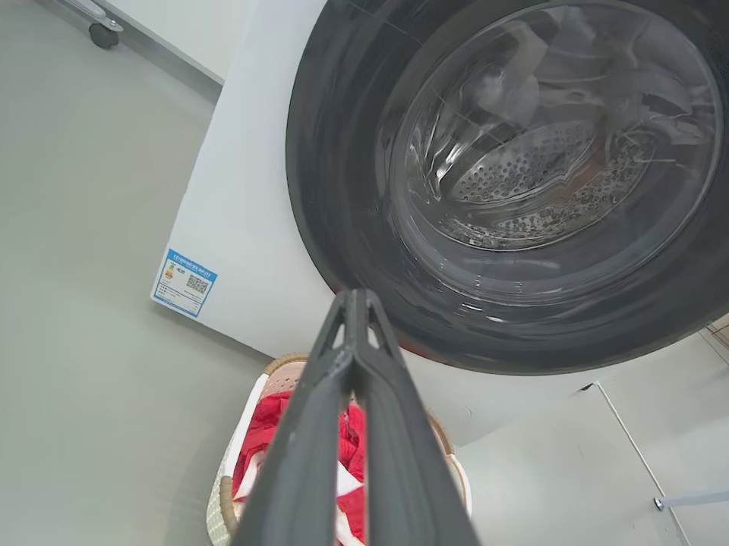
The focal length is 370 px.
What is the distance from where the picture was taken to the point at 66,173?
24.45 inches

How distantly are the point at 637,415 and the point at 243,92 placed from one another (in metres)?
1.706

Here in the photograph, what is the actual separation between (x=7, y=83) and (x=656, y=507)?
1.953 meters

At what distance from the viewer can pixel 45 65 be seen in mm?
754

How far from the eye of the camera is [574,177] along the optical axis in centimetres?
38.5

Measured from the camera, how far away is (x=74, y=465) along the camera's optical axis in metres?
0.388

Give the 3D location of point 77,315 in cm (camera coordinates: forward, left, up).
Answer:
(49.3, 40.6, -6.0)

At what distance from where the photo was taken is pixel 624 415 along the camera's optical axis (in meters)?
1.310

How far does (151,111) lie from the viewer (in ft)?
2.822

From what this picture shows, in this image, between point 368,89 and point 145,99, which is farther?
point 145,99

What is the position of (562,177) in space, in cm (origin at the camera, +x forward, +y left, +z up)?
(38.7, -20.4, 9.9)

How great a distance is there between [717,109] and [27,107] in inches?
39.95

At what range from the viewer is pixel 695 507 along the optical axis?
1161 millimetres

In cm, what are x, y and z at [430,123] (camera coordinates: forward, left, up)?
(35.3, -6.2, 14.1)

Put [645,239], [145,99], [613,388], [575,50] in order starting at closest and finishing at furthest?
1. [575,50]
2. [645,239]
3. [145,99]
4. [613,388]

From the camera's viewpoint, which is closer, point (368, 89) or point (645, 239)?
point (368, 89)

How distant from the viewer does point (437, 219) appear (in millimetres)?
422

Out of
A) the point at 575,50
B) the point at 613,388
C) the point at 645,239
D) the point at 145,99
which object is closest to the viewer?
the point at 575,50

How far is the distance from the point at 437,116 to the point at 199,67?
0.875 m

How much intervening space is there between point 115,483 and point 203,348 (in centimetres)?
21.9

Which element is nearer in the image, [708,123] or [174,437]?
[708,123]

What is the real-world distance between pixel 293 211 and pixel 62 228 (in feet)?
1.461

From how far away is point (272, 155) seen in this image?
36.7 cm
